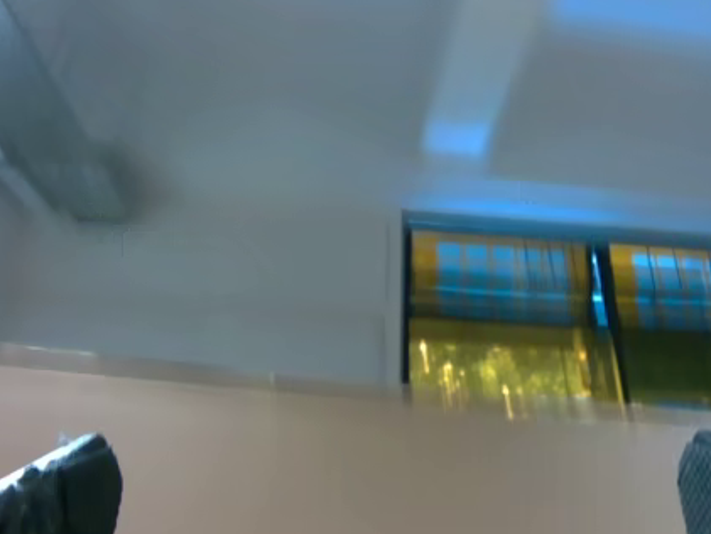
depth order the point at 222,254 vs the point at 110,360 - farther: point at 222,254
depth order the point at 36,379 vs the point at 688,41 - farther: point at 688,41
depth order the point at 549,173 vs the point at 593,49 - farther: point at 549,173
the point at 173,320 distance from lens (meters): 2.74
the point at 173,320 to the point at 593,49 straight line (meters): 2.30
